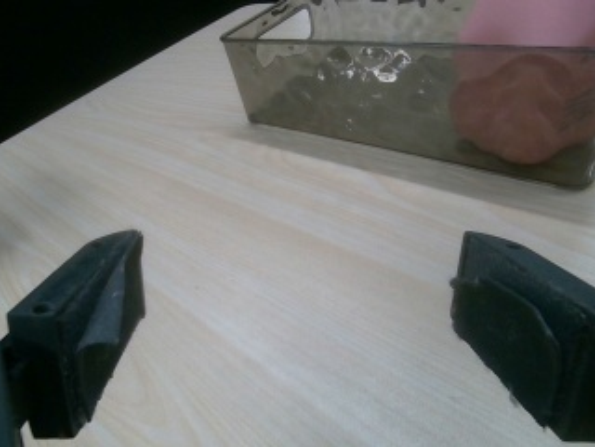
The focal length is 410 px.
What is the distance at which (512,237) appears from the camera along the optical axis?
0.217 meters

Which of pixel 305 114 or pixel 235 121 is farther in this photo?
pixel 235 121

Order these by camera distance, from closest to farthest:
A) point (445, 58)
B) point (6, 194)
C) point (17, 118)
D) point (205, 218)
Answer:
point (445, 58), point (205, 218), point (6, 194), point (17, 118)

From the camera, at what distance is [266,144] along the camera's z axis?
0.330 meters

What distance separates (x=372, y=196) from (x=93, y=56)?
3.313ft

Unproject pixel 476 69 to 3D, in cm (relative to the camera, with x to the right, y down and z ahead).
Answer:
(9.0, -7.8, 21.3)

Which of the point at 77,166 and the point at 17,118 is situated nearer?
the point at 77,166

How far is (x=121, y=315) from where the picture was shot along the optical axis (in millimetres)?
83

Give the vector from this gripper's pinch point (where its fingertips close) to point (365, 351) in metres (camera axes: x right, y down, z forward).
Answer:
(0.032, 0.051, 0.073)

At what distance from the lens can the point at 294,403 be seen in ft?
0.570

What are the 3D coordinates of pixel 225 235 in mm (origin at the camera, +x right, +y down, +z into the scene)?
(-47, 8, 260)

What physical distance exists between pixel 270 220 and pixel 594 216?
6.80 inches

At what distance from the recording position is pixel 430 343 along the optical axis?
0.601 feet

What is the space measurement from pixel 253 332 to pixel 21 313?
15.1 centimetres

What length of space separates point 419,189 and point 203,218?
143 mm

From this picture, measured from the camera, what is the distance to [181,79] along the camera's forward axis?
1.575ft

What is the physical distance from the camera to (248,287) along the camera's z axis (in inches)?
8.85

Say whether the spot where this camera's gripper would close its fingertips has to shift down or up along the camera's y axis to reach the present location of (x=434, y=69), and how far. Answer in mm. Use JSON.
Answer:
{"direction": "up", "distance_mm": 90}

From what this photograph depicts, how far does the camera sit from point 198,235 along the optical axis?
0.870ft

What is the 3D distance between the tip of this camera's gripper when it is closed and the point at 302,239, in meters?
0.132

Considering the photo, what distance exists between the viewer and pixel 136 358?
0.204 metres

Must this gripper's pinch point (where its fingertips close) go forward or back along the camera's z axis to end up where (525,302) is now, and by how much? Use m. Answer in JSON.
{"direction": "back", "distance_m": 0.034}

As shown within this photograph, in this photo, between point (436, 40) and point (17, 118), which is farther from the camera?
point (17, 118)

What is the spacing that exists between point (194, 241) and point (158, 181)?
0.293 feet

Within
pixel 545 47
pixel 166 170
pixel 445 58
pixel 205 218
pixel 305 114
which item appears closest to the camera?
pixel 545 47

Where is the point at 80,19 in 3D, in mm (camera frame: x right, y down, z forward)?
(-528, -497, 933)
